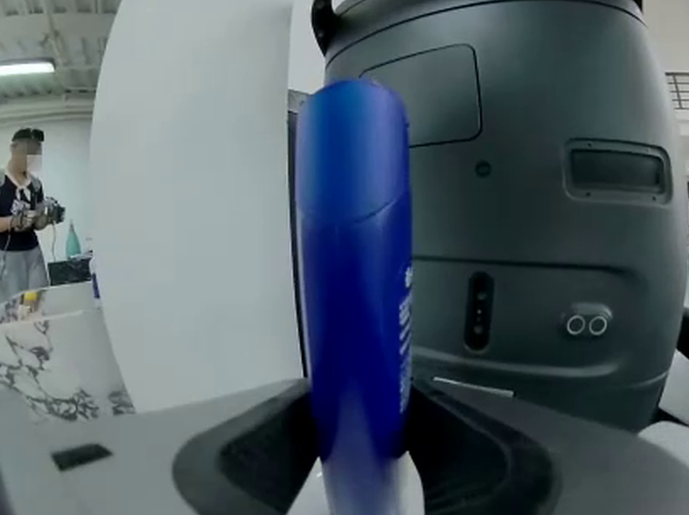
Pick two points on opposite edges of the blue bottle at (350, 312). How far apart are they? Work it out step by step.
True span ~ 2.8 cm
Edge pixels: (304, 313), (408, 311)
Apparent span = sqrt((408 - 304)**2 + (313 - 311)**2) = 104 px
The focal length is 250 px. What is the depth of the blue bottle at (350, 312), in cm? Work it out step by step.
Distance from the camera = focal length * true span / apparent span = 250 * 2.8 / 104 = 6.7 cm
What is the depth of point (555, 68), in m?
0.197
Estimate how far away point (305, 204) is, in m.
0.063
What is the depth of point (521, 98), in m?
0.218
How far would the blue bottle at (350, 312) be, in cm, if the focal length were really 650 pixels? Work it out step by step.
Distance from the camera = focal length * true span / apparent span = 650 * 2.8 / 104 = 17.5 cm
